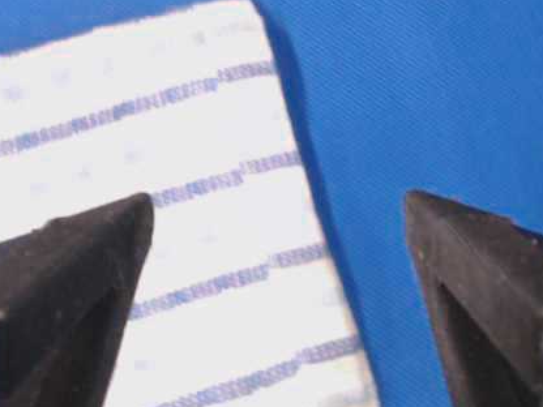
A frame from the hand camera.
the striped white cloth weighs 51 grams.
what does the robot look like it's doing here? it seems to be moving its open gripper over a piece of cloth, maybe to grab or fold it.
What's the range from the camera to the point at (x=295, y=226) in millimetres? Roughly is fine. Around 242 millimeters.
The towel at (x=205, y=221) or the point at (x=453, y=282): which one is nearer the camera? The point at (x=453, y=282).
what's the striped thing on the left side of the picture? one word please cloth
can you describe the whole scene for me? a white cloth with rows of purplish-blue stripes lies flat on a plain blue surface. two dark gripper fingers stick in from the lower left and lower right, with a gap between them. the view is close up and a bit blurry.
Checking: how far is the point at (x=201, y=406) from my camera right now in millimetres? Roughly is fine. Around 231 millimeters.
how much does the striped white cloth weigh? the striped white cloth weighs 51 grams.
